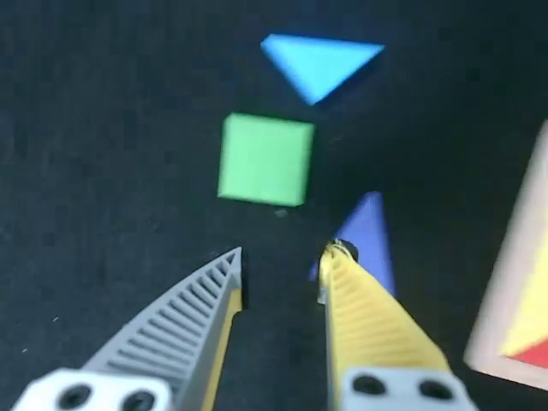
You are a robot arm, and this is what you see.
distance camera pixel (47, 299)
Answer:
About 18.1 cm.
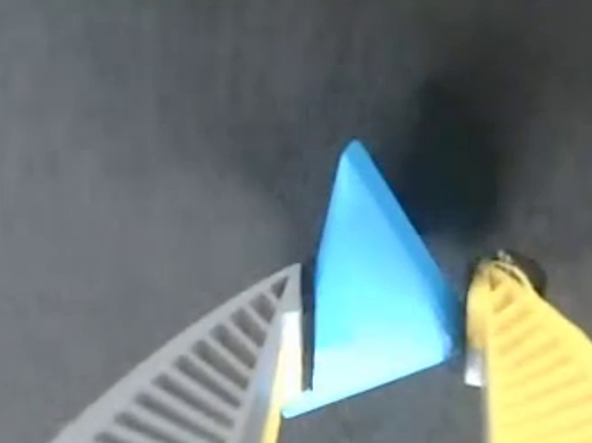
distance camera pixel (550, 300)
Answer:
About 12.9 cm.
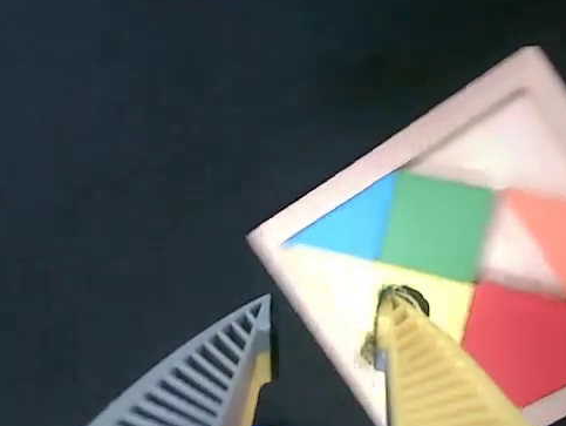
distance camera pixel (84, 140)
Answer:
About 21.1 cm.
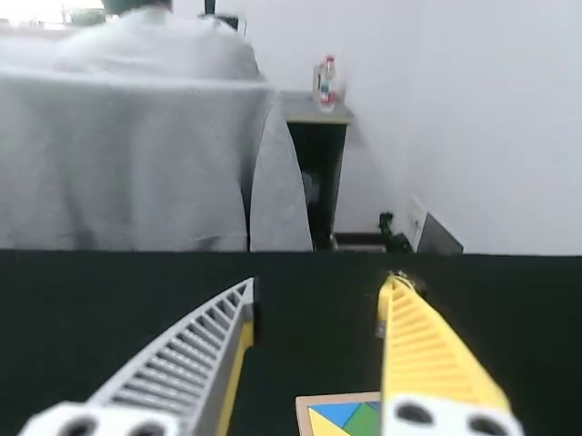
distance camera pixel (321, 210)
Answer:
About 217.7 cm.
